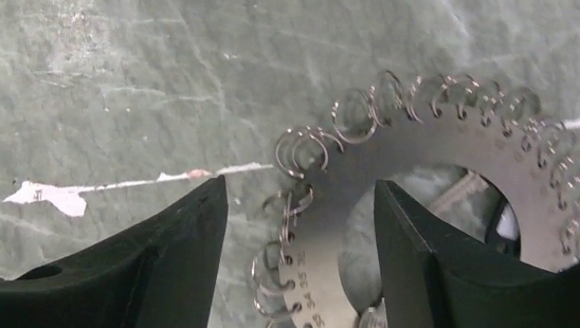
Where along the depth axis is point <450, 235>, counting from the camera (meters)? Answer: 0.095
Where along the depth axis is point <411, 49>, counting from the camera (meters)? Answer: 0.197
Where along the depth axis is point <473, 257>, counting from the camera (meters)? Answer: 0.081
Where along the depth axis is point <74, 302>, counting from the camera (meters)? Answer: 0.058
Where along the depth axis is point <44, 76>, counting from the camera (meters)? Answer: 0.194
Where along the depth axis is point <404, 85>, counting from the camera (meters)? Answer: 0.200
